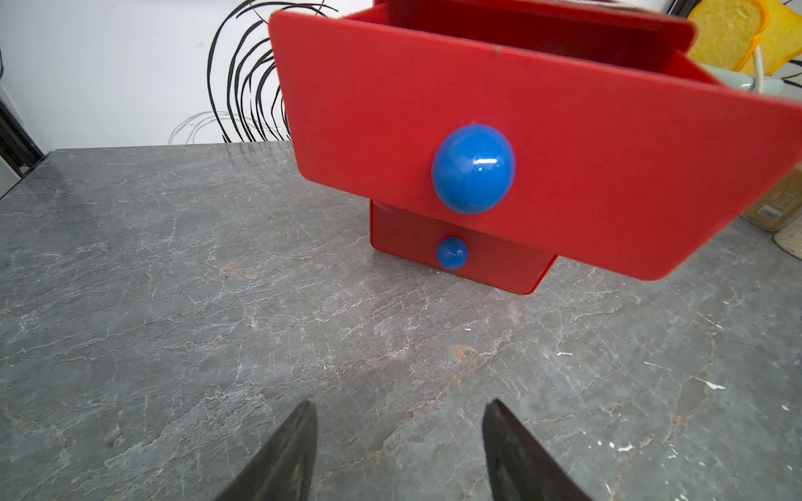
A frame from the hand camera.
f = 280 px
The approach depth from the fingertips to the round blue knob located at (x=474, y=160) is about 37 mm.
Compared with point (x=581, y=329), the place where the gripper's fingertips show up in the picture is lower.
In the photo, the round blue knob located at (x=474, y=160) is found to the right of the gripper.
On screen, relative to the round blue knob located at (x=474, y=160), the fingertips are lower.
